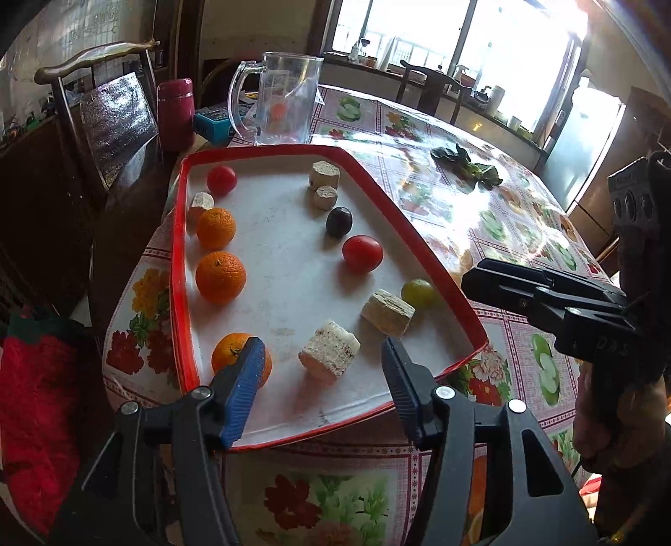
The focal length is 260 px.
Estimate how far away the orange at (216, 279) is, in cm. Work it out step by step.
True span ≈ 3.5 cm
Edge pixels: (201, 295), (238, 258)
Span in the image = √((238 - 201)² + (295 - 258)²) = 52 px
Distance = focal length · true span / span in the image = 260 · 3.5 / 52 = 17.5 cm
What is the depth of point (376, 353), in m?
0.176
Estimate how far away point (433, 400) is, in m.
0.071
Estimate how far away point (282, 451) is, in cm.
12.5
